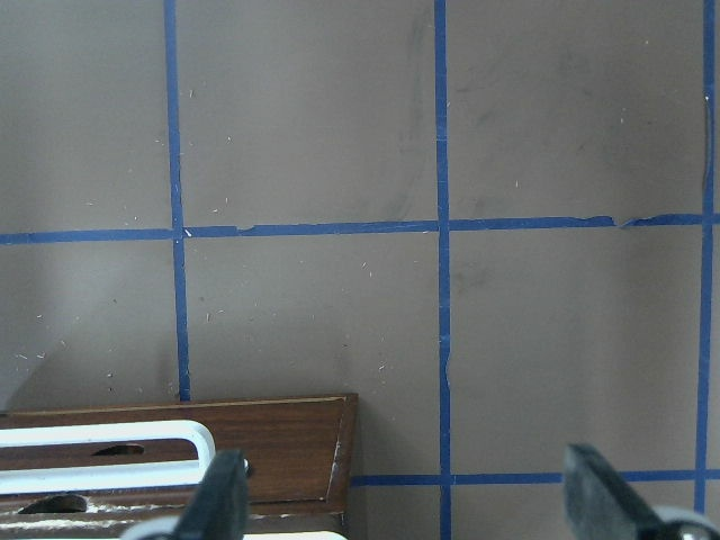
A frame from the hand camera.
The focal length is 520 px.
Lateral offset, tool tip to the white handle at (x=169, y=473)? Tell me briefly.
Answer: For the white handle at (x=169, y=473): 0.148 meters to the left.
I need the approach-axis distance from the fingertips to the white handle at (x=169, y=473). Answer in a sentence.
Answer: It's 0.191 meters.
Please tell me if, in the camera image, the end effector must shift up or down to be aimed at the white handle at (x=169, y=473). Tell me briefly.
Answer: Direction: down.
